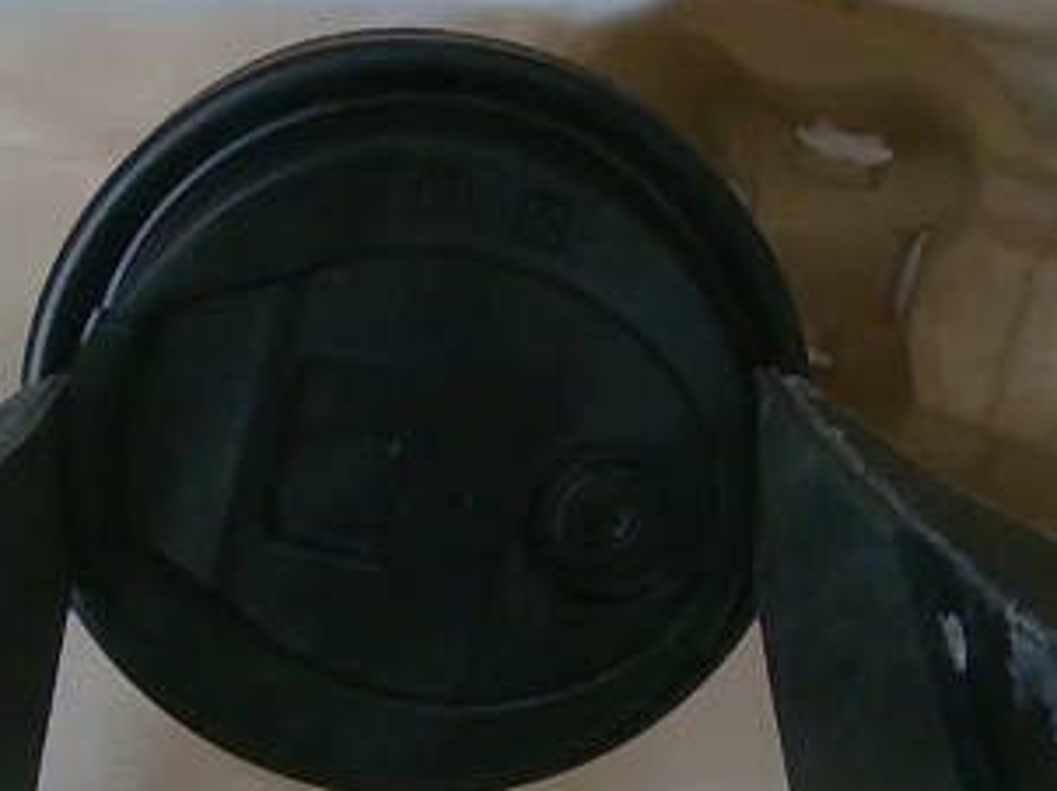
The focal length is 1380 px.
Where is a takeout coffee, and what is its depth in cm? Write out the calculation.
Pixel: (411, 411)
Opposite edges: (345, 788), (463, 41)
Span in pixels = √((463 - 345)² + (788 - 41)²) = 756 px
Actual span ≈ 7.9 cm
Distance = focal length × actual span / span in pixels = 1380 × 7.9 / 756 = 14.4 cm
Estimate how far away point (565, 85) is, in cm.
14.4
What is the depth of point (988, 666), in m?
0.09
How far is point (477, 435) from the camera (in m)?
0.14
